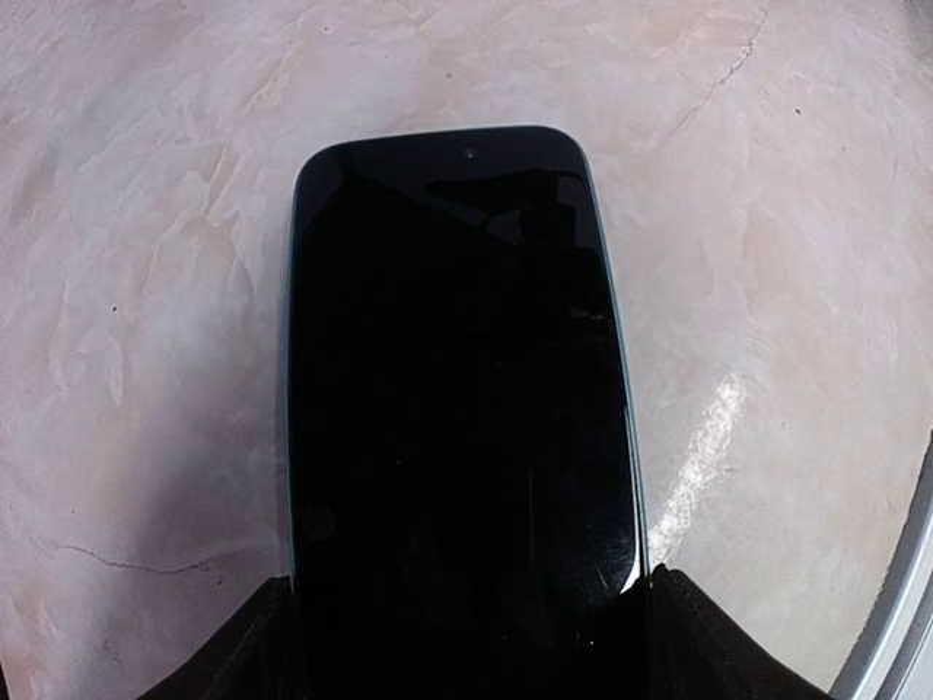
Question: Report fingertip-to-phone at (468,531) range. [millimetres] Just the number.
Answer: 16

